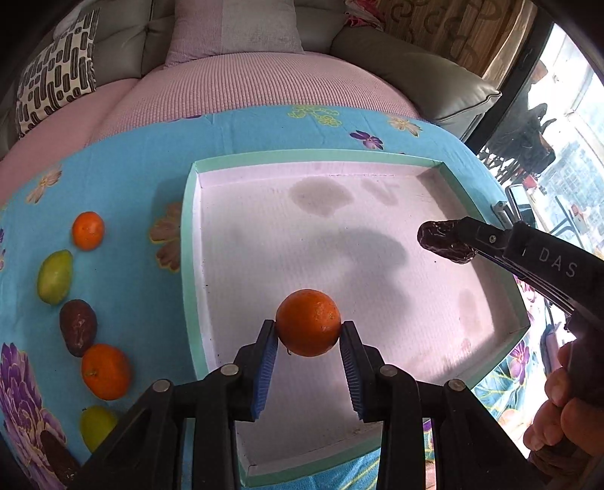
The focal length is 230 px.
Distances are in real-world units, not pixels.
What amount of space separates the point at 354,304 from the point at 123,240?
0.650 feet

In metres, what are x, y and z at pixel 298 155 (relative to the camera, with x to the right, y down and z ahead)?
(-0.007, -0.100, 0.192)

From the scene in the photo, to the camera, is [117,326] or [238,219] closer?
[117,326]

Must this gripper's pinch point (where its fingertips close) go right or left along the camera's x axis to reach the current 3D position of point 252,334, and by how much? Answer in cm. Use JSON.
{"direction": "left", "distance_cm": 3.4}

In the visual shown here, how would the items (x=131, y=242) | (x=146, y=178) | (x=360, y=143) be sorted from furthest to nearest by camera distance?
(x=360, y=143), (x=146, y=178), (x=131, y=242)

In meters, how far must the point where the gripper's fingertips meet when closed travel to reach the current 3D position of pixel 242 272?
0.061

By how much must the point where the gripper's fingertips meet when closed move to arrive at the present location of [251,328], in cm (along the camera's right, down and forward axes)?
(-3.5, 0.6, 1.2)

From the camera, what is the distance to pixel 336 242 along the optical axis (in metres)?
0.184

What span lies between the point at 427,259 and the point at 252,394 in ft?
0.617

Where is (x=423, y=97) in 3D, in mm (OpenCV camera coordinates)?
(290, -416, 404)

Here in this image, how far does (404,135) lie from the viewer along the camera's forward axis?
0.308m

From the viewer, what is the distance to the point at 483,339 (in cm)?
16.8

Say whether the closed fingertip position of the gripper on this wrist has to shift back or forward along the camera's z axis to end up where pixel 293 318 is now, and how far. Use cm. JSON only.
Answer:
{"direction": "back", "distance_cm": 2.7}

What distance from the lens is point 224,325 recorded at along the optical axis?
0.140m

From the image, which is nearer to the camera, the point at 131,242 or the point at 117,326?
the point at 117,326

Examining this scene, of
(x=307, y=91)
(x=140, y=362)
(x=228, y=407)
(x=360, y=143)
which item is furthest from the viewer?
(x=307, y=91)

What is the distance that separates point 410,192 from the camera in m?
0.234

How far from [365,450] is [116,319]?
18.5 cm

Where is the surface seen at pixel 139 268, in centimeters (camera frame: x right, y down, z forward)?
(-12.9, 0.2, 14.7)

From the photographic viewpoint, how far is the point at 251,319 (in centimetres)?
14.5

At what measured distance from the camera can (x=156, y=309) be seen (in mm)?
136

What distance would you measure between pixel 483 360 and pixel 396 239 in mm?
146

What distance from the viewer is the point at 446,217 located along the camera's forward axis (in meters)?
0.229

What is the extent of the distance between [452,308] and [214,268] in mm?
201

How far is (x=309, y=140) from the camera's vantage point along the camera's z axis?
0.247 meters

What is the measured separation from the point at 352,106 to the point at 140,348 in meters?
0.470

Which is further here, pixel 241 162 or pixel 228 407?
pixel 241 162
